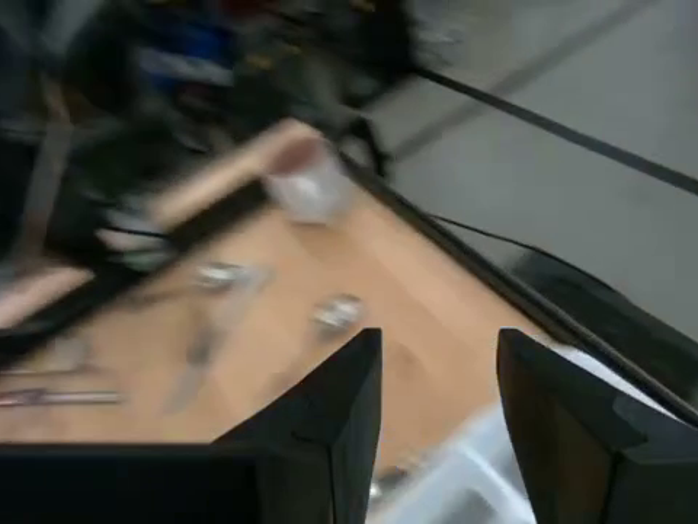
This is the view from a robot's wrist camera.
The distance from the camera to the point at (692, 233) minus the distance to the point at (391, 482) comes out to 106cm.
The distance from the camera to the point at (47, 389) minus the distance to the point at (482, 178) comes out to -137cm.
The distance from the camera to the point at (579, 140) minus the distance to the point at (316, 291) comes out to 137cm.
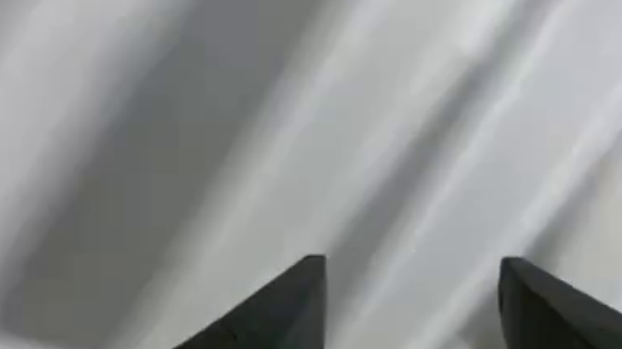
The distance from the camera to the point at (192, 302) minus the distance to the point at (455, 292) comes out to -4cm.
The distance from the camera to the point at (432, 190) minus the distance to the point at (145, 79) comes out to 4cm.
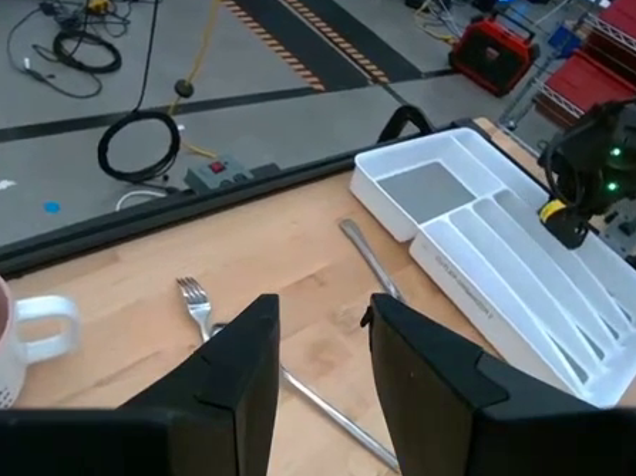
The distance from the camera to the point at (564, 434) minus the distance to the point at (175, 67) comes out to -220cm.
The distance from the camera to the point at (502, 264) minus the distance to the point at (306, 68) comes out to -212cm.
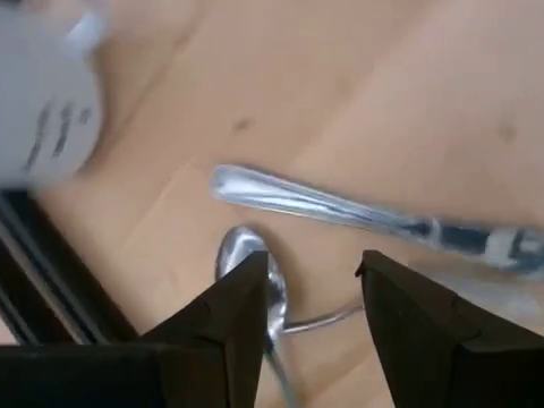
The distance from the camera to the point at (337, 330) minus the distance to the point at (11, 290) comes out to -7cm.
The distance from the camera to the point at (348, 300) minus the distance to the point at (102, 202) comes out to -6cm.
